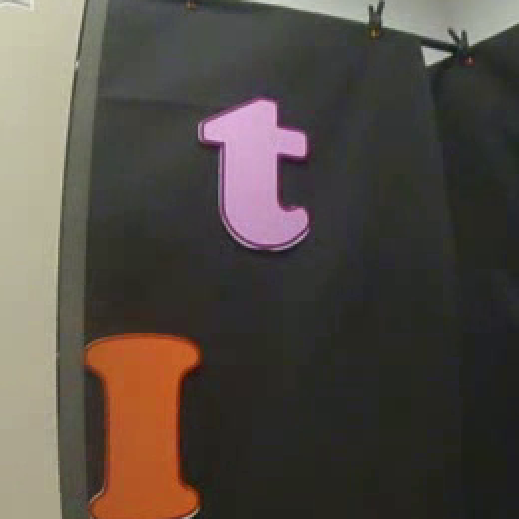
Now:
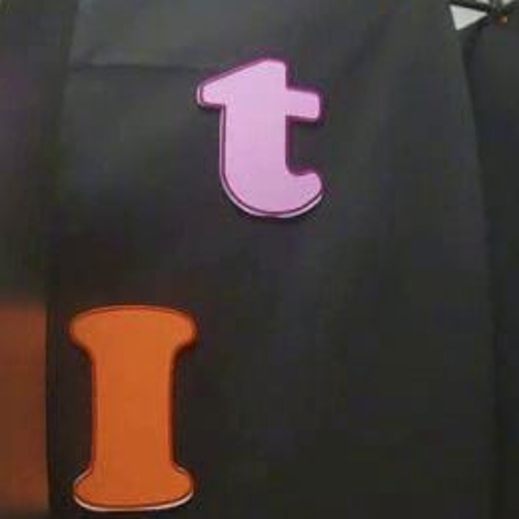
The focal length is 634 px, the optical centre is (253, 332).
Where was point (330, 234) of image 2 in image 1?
[316, 265]
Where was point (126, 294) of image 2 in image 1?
[135, 323]
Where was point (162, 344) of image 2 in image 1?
[169, 369]
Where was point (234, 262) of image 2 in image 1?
[232, 292]
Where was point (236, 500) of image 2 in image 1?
[238, 513]
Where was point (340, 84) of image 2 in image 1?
[323, 123]
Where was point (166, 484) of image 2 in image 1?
[174, 500]
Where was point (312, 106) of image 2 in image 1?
[300, 144]
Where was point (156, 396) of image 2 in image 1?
[164, 418]
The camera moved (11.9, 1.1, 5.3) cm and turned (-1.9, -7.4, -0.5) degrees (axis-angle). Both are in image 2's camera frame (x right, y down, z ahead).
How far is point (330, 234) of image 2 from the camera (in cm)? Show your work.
Same point in image 1: (316, 265)
Lens distortion: too large to triangulate
Depth ≈ 94.2 cm
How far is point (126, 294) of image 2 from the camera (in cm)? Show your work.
Same point in image 1: (135, 323)
Lens distortion: too large to triangulate
Depth ≈ 84.1 cm
